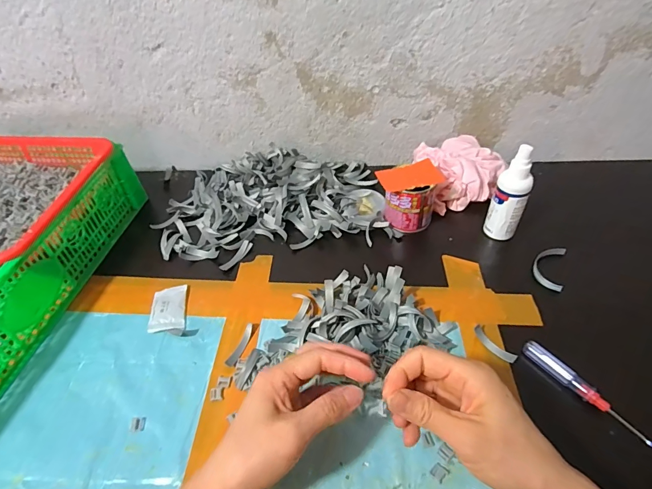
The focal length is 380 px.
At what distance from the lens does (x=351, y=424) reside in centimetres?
35.4

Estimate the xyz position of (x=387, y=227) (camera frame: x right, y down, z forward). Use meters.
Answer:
(0.086, -0.023, 0.533)

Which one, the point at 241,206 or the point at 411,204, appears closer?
the point at 411,204

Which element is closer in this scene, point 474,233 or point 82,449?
point 82,449

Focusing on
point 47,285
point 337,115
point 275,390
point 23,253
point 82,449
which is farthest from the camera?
point 337,115

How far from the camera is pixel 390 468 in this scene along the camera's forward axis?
32.7 cm

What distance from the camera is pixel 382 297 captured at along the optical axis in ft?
1.428

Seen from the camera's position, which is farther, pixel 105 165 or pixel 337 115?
pixel 337 115

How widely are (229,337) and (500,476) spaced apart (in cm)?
29.0

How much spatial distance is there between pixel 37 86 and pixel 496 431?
2.481 ft

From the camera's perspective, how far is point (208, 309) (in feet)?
1.511

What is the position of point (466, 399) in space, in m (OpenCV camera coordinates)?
(0.099, 0.109, 0.268)

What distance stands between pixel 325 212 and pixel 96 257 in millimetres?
324

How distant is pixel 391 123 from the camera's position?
602 millimetres

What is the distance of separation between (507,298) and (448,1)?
37.6cm

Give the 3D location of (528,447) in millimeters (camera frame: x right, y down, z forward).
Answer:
(130, 130, 245)

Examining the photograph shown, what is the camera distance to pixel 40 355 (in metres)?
0.426

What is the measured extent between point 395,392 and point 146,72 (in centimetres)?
56.5

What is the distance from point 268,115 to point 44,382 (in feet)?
1.492

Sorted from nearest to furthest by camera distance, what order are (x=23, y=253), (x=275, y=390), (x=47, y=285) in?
1. (x=275, y=390)
2. (x=23, y=253)
3. (x=47, y=285)

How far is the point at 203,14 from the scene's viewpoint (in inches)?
20.02

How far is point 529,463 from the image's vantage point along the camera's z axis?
241 millimetres

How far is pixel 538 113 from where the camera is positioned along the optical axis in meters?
0.578
